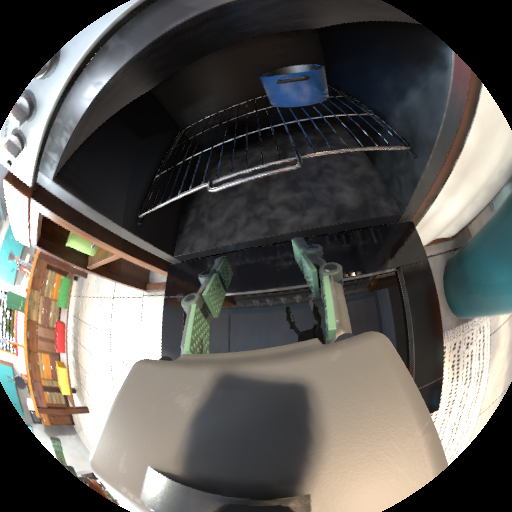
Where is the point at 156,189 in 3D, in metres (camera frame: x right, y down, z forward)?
(-0.303, -0.202, 0.436)

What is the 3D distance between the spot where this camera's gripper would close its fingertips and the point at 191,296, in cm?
7.6

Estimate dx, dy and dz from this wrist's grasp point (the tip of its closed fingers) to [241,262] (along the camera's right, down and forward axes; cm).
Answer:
(-4.1, 0.7, 25.0)

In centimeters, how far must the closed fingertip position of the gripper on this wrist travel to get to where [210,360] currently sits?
12.5

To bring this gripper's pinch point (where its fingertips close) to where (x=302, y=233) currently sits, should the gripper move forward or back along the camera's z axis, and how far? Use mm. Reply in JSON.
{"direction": "forward", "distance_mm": 218}

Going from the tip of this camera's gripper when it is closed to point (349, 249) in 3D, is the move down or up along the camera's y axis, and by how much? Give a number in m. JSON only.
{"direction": "up", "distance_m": 0.023}

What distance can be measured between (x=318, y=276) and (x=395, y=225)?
36.2 cm

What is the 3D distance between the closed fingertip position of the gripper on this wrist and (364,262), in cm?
27.1

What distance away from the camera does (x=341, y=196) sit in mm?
371

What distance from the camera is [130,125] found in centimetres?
30.7

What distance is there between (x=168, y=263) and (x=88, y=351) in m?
1.926

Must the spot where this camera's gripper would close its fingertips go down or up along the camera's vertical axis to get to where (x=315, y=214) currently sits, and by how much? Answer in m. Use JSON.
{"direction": "up", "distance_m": 0.106}

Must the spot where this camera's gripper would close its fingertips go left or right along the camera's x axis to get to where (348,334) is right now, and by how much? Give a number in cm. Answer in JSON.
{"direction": "right", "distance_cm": 2.5}

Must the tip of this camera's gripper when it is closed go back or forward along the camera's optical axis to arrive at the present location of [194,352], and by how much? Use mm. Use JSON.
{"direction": "back", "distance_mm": 94}

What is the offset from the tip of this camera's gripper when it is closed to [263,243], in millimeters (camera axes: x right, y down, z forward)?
(14, -40, 259)

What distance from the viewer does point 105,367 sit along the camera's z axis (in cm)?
86.5

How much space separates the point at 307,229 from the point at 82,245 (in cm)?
85.3

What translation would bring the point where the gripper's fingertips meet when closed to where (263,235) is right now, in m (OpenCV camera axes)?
(0.013, -0.058, 0.233)

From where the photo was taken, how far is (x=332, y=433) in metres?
0.018

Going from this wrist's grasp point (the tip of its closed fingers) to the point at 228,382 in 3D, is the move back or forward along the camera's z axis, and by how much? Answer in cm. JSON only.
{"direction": "back", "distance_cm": 13.4}
